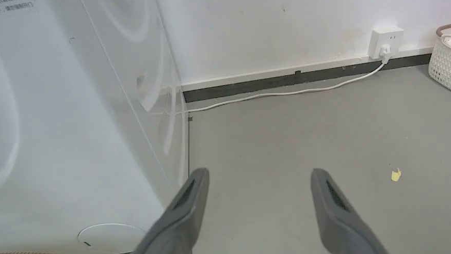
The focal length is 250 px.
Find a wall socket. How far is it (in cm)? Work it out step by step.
Position in the image: (386, 35)
Edges: (370, 41), (401, 43)
Size in pixels = √((401 − 370)² + (43 − 41)²) = 31 px
Real size ≈ 10.5 cm
Distance from the camera = focal length × real size ÷ size in pixels = 250 × 10.5 ÷ 31 = 84.7 cm
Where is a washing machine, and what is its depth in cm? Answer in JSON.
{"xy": [56, 146], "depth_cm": 28.1}
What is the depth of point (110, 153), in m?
0.301
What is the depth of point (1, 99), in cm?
24.8
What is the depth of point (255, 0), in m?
0.686
